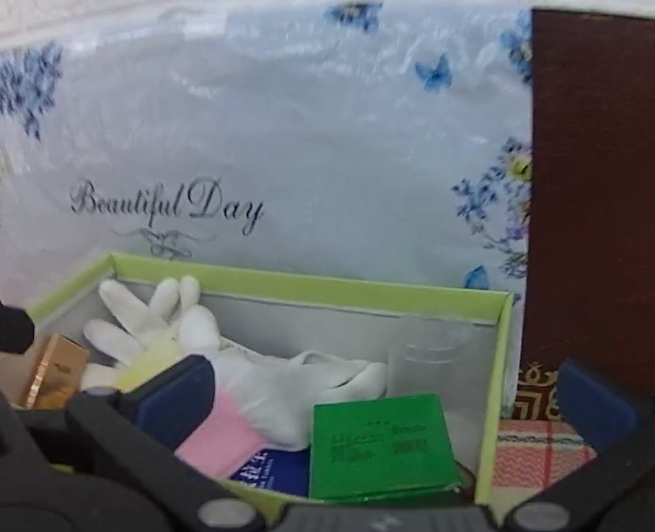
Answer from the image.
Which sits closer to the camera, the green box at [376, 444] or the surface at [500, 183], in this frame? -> The green box at [376, 444].
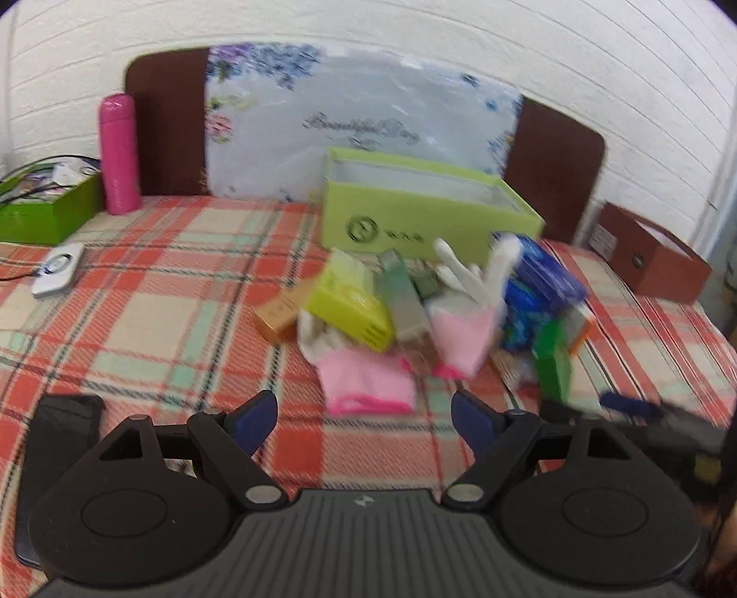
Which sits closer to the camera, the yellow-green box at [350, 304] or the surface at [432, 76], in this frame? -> The yellow-green box at [350, 304].
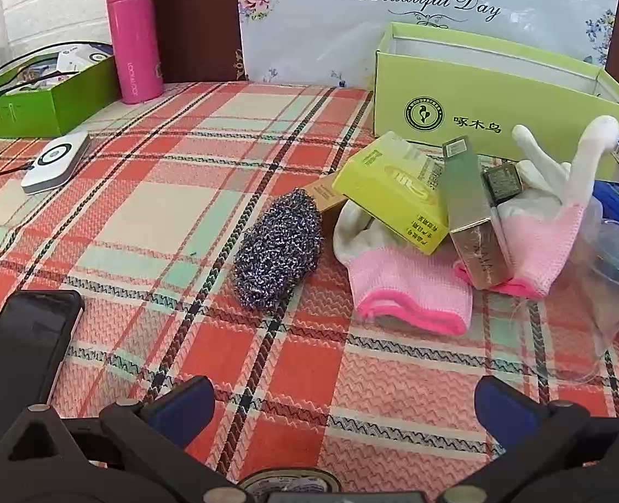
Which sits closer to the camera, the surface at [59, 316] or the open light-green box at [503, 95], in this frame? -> The surface at [59, 316].
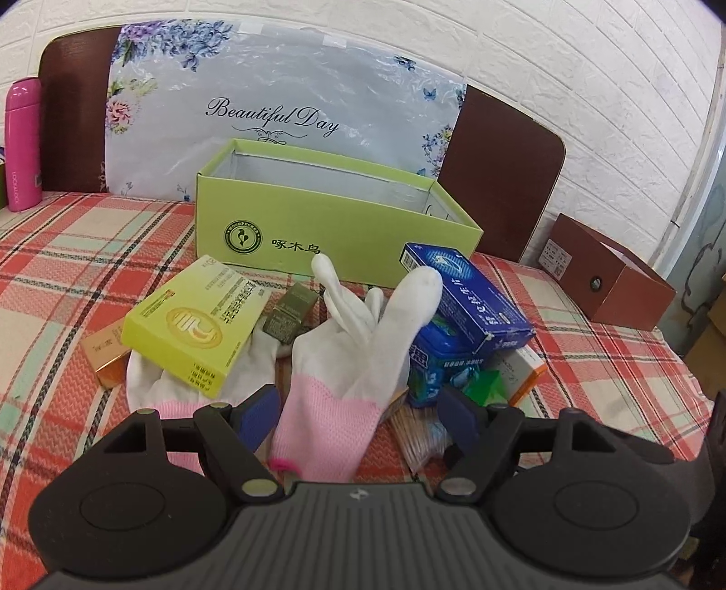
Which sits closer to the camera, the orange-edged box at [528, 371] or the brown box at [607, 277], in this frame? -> The orange-edged box.
